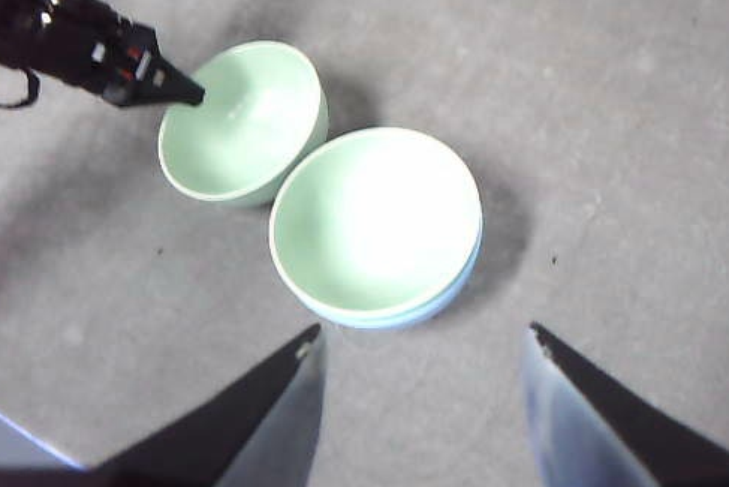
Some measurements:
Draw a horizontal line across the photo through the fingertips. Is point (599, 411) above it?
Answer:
No
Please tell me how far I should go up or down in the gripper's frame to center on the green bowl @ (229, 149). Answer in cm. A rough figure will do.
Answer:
Down: 8 cm
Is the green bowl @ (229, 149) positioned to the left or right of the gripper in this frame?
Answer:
Left
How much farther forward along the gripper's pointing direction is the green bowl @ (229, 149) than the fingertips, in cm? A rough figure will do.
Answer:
~41 cm
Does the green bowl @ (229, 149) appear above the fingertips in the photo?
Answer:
Yes
